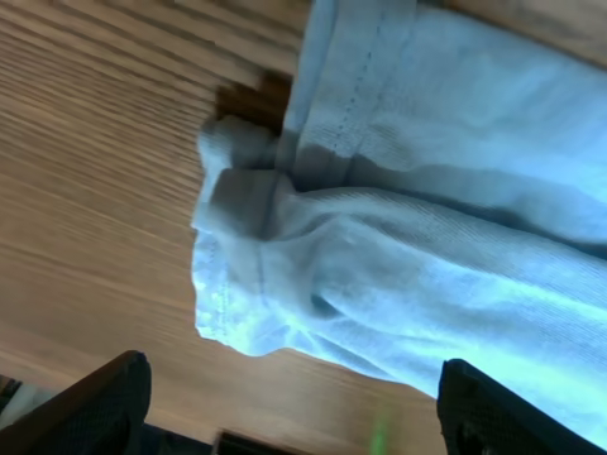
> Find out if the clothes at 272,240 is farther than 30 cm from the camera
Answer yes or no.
No.
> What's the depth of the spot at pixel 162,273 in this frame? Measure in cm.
Looks like 19.8 cm.
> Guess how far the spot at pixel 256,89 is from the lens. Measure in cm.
Roughly 11.7 cm.
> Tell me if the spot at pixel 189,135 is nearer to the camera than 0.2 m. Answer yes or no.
Yes.
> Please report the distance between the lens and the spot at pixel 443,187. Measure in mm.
119 mm.
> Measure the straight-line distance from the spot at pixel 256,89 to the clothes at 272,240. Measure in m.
Somewhere around 0.044 m.
